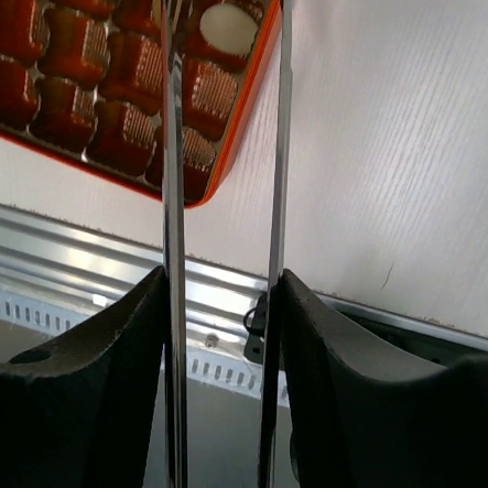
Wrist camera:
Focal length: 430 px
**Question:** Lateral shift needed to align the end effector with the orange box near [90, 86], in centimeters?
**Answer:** Left: 8.9 cm

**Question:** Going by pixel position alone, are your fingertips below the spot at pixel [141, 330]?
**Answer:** No

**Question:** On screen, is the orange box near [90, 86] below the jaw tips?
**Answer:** No

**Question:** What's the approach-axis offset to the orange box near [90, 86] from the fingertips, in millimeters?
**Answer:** 166 mm

